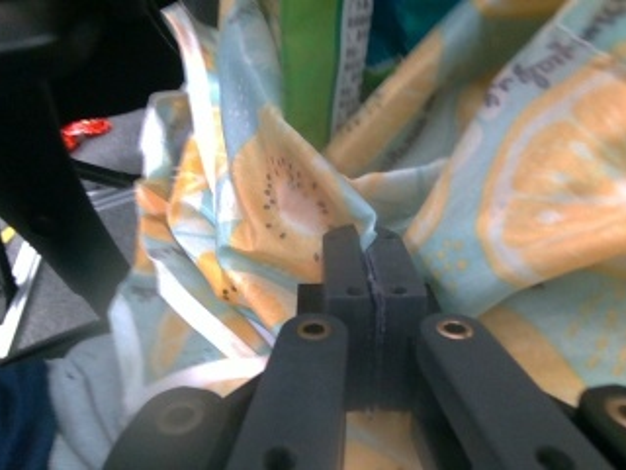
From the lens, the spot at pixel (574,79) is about 9.4 centimetres away.
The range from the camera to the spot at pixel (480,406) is 5.5 centimetres.
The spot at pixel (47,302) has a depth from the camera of 113.2 centimetres.
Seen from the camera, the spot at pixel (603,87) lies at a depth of 9.2 centimetres.
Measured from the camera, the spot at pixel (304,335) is 7.0 centimetres away.
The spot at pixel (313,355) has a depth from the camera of 6.5 centimetres.
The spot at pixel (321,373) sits 6.1 centimetres from the camera.
